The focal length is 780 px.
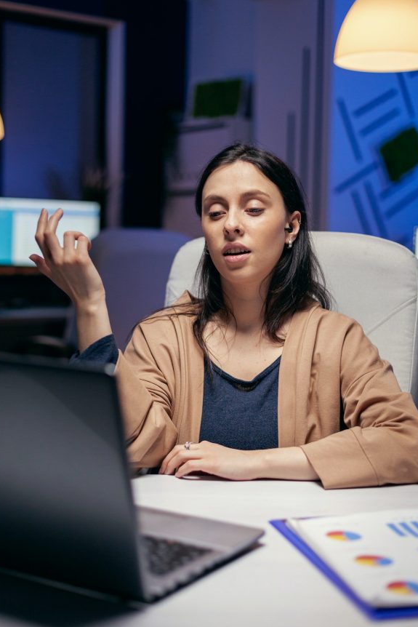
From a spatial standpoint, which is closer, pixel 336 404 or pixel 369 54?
pixel 336 404

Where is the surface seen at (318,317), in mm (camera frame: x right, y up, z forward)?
(221, -8, 1558)

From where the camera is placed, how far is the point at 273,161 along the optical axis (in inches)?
63.6

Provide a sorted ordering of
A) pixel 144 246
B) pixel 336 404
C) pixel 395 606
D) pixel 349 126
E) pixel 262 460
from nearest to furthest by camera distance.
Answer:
pixel 395 606
pixel 262 460
pixel 336 404
pixel 144 246
pixel 349 126

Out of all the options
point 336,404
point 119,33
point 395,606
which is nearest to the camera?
point 395,606

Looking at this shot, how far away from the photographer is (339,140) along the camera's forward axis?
3820mm

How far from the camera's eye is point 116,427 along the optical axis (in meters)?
0.61

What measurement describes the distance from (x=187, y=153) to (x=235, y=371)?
11.9ft

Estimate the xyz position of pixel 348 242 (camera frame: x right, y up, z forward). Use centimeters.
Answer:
(31, 16, 174)

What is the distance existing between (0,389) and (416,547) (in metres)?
0.46

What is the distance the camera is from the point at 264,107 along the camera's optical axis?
13.7 ft

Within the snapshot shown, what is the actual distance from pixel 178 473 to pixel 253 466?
12 centimetres

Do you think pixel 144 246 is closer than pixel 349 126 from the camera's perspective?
Yes

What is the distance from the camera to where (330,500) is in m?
1.09

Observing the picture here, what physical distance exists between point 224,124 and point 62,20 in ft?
4.16

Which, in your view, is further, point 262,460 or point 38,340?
point 38,340

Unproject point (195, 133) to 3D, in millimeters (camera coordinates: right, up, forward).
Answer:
(-82, 1133, 4889)

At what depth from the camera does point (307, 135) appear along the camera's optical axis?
3.94 m

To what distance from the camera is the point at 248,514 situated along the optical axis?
99cm

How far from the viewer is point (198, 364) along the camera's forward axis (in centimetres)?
156

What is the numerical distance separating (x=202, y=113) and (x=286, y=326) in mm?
3625

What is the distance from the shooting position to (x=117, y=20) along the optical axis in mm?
4947

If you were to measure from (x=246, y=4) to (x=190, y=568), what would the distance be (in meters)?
4.77
